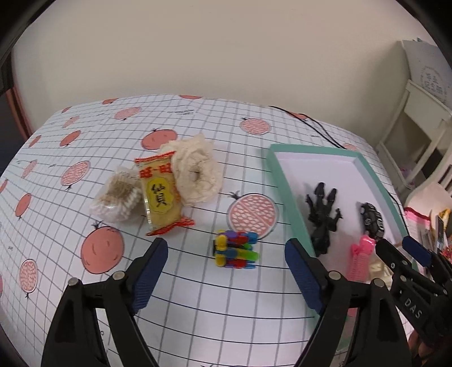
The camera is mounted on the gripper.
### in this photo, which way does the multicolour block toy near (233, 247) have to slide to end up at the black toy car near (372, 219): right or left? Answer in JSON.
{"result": "right"}

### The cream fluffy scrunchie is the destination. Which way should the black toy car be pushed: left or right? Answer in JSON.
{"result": "left"}

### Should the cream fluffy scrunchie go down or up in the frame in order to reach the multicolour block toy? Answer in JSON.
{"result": "down"}

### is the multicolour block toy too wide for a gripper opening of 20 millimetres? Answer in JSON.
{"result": true}

